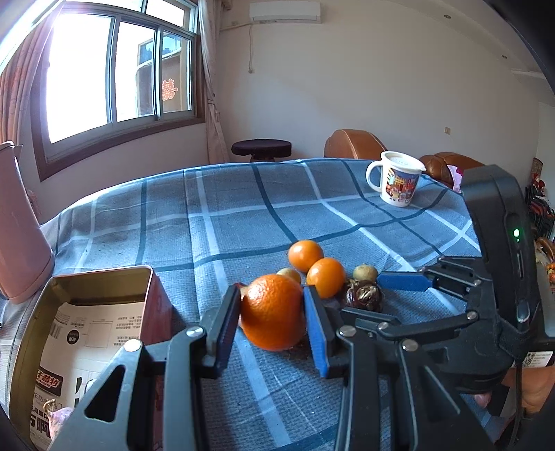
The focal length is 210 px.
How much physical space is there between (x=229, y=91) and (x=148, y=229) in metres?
2.430

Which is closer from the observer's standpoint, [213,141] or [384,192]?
[384,192]

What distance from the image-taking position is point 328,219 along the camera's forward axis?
0.327 m

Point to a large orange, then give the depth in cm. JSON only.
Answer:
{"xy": [272, 311], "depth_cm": 10.5}

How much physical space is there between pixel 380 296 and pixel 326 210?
21.3 centimetres

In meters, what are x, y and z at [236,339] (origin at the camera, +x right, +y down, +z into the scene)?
(-0.028, 0.083, 0.158)

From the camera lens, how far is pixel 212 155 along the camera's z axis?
7.246 ft

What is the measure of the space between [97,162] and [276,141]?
5.585ft

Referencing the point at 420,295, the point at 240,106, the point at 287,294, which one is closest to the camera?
the point at 287,294

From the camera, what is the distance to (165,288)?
0.659ft

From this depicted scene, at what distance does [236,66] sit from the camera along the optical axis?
183.0 centimetres

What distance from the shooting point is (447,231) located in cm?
29.8

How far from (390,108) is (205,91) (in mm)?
2069

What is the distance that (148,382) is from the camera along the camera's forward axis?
0.185 ft

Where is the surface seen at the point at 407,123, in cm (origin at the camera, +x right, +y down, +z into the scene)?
(161.4, -135.3, 186.3)

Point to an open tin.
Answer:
(87,278)

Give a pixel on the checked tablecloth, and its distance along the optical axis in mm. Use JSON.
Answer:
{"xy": [215, 222], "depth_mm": 301}

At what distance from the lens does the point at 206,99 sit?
186.2cm

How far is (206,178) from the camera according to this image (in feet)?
1.149
